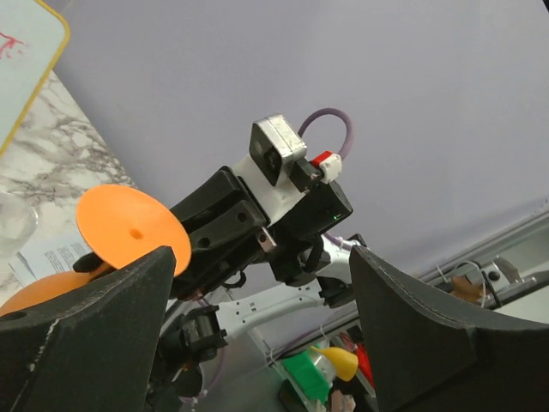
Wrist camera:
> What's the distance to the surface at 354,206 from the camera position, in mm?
around 803 mm
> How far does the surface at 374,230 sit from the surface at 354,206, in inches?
around 3.0 in
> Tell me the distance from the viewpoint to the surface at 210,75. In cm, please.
around 79.8 cm
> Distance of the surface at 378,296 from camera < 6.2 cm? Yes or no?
no
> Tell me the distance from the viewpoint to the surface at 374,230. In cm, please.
around 81.1 cm
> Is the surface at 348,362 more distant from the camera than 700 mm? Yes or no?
yes
